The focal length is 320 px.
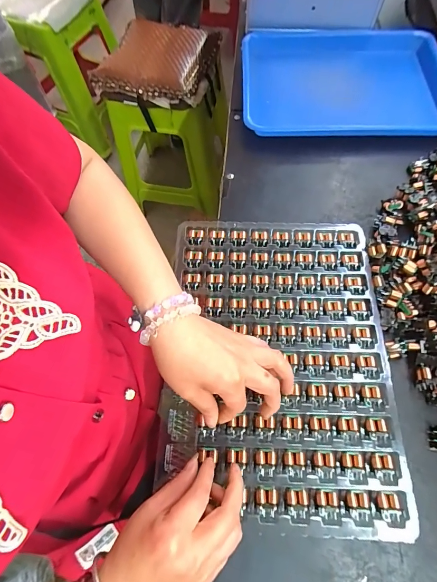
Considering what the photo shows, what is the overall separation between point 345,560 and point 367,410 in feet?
0.431

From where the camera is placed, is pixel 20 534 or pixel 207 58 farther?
pixel 207 58

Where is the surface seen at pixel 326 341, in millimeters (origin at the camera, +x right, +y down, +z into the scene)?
(121, 57, 353)

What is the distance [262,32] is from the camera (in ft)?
1.948

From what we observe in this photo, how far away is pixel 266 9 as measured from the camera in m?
0.569

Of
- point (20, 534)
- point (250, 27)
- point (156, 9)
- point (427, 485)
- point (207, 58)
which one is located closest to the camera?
point (20, 534)

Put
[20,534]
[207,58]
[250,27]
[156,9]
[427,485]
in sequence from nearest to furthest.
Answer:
[20,534], [427,485], [250,27], [207,58], [156,9]

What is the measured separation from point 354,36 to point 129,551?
0.815 m

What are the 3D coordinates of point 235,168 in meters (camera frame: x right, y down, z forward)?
(0.027, -0.189, 0.487)

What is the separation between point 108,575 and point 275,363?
8.10 inches

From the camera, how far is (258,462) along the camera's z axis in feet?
1.001

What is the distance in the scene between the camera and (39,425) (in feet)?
0.699

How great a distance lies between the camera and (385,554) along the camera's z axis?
285 millimetres

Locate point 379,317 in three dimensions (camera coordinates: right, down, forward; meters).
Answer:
(0.185, 0.030, 0.361)

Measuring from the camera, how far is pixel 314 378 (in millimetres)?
334

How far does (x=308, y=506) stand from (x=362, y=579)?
0.236 feet

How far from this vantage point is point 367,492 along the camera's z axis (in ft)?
0.963

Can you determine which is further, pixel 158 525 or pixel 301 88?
pixel 301 88

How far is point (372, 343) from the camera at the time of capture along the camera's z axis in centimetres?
34.9

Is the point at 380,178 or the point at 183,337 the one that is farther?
the point at 380,178

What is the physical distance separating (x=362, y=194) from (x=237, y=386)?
343mm

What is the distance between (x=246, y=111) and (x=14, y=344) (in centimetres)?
44.8

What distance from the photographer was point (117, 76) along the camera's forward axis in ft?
2.898
